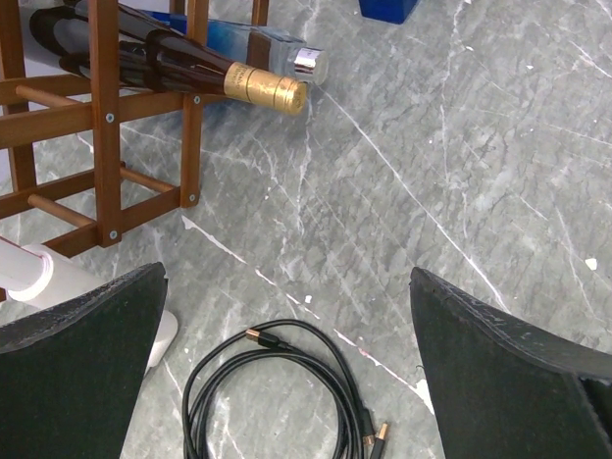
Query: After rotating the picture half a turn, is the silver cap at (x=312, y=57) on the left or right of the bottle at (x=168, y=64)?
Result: Left.
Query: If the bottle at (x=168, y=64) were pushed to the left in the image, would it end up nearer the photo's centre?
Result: No.
